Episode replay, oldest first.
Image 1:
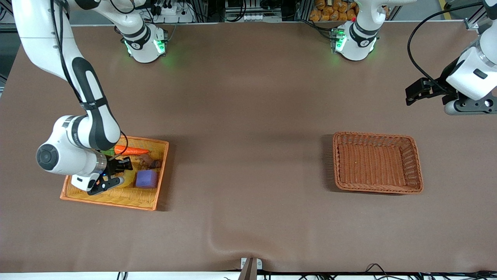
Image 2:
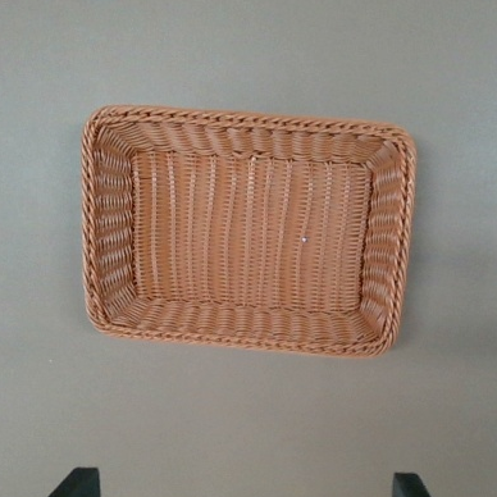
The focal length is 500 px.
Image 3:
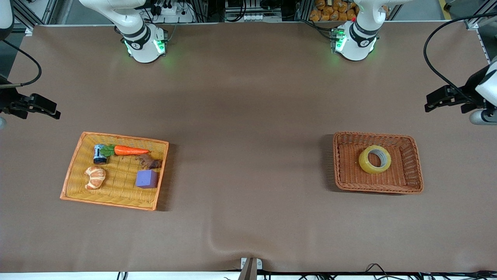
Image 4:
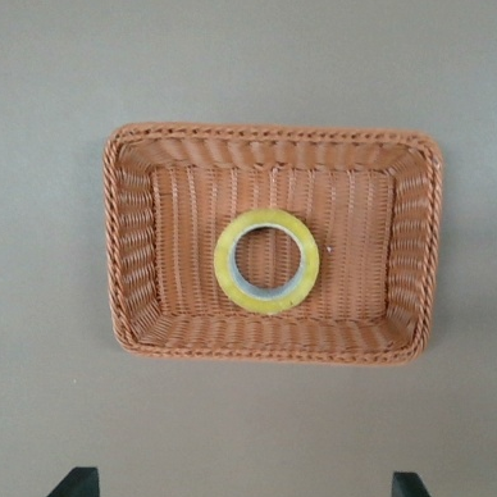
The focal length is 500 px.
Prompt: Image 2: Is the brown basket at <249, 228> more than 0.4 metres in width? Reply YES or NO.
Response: NO

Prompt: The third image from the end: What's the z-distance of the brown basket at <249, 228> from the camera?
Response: That's 0.579 metres.

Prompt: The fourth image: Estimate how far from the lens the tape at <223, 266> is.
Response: 0.541 metres or so.

